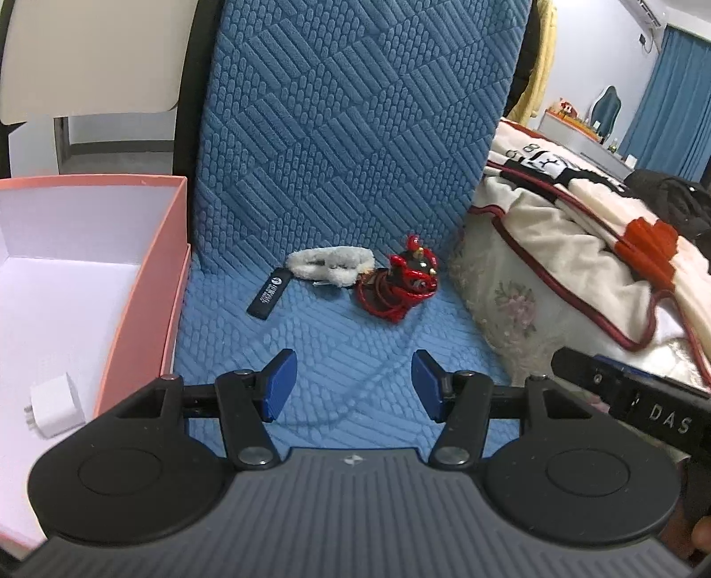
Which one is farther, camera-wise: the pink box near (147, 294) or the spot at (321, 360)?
The spot at (321, 360)
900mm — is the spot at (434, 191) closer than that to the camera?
Yep
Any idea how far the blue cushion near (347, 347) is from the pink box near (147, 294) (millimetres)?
205mm
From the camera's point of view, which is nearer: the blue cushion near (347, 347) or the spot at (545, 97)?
The blue cushion near (347, 347)
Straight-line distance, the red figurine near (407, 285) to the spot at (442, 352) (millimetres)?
92mm
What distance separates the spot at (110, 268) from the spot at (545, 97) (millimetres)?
2665mm
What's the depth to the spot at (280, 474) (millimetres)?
56mm
